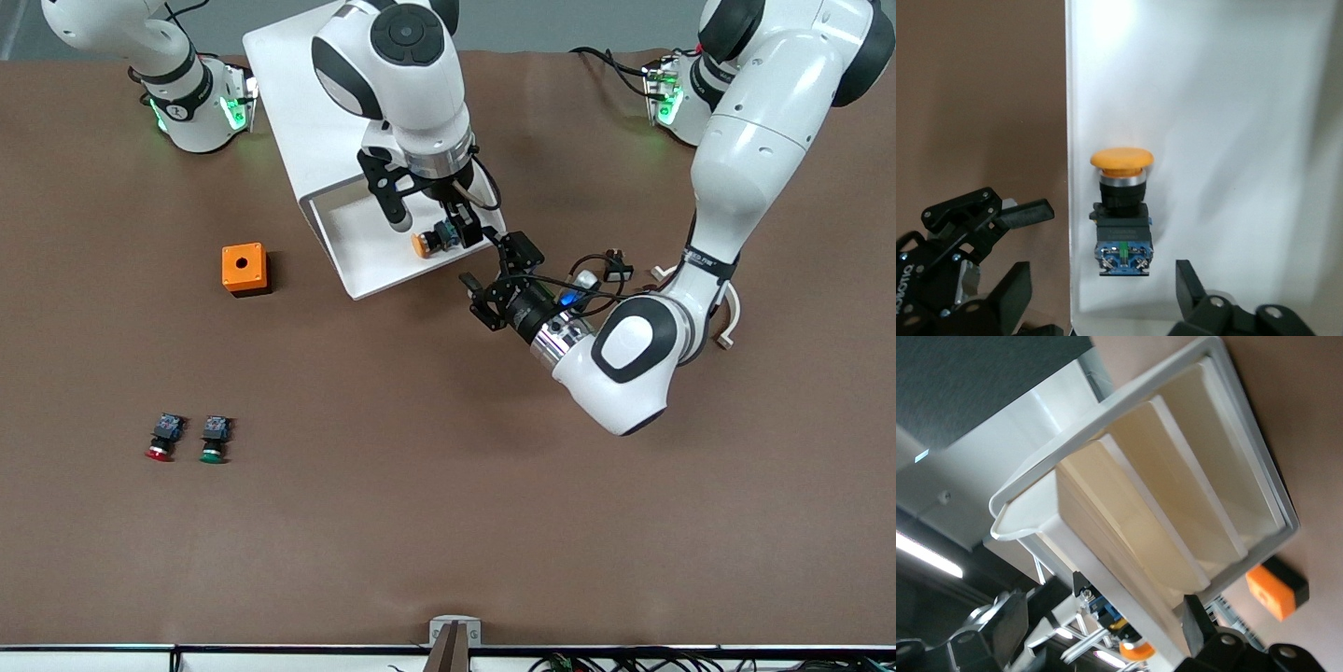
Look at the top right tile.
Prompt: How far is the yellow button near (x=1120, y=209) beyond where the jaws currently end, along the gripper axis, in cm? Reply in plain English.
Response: To be level with the yellow button near (x=1120, y=209), the gripper must still advance 10.7 centimetres.

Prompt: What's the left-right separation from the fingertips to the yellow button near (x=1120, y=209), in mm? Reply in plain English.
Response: The side-to-side move that centers the gripper on the yellow button near (x=1120, y=209) is 12 millimetres right.

